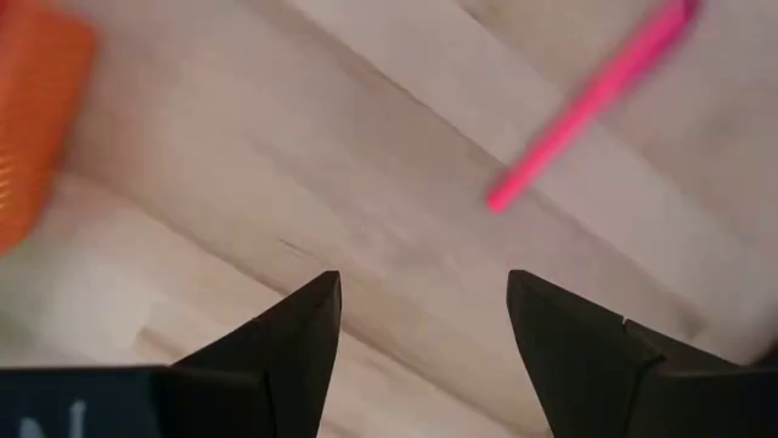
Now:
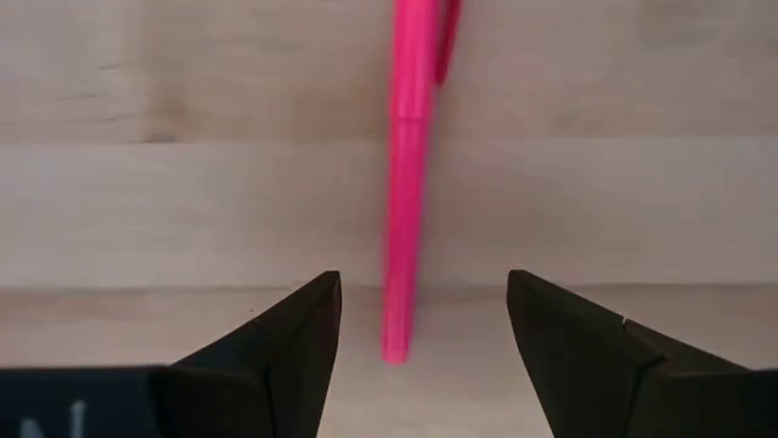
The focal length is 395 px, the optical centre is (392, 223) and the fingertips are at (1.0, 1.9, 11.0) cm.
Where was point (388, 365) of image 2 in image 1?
[489, 211]
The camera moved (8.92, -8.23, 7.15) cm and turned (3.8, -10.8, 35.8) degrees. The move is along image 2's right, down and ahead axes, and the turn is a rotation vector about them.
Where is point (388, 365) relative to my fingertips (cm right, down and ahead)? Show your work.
Same point in image 1: (489, 211)
Lens distortion: small
Without the rotation = (489, 211) rotated by (-3.8, 10.8, -35.8) degrees = (548, 155)
Shift in y = 155 − 365 = -210 px
Pixels from centre = 155 − 223 = -68 px
Depth = (focal length × move down − pixels from centre × move ahead) / shift = (395 × (-8.23) − (-68) × 7.15) / (-210) = (-3250.85 − (-486.2)) / (-210) = -2764.65 / (-210) = 13.2 cm
Right of the camera = (x − centre x) × depth / focal length = (388 − 392) × 13.2 / 395 = -0.1 cm
Down from the camera = (y − centre y) × depth / focal length = (365 − 223) × 13.2 / 395 = 4.7 cm
Offset = (right, down, depth) − fingertips = (-0.1, 4.7, 13.2) − (1.0, 1.9, 11.0) = (-1.1, 2.8, 2.2) cm
Between the fingers? no
